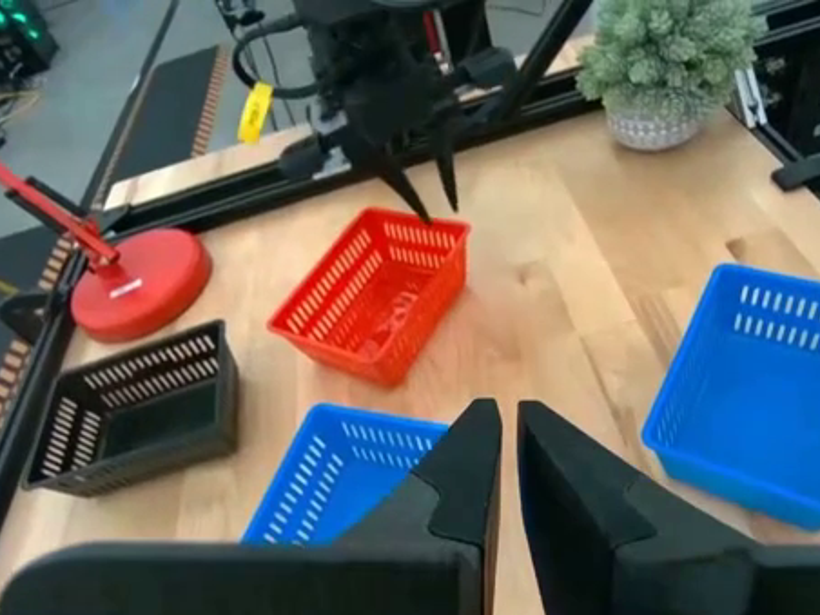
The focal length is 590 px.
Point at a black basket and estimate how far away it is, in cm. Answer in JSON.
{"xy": [144, 407], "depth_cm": 51.4}
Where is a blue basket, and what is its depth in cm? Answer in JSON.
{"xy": [768, 425], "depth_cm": 37.4}
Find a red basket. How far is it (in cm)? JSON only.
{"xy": [361, 314], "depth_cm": 53.0}
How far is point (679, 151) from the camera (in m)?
0.574
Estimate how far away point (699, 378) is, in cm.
39.9
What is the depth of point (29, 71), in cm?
381.0
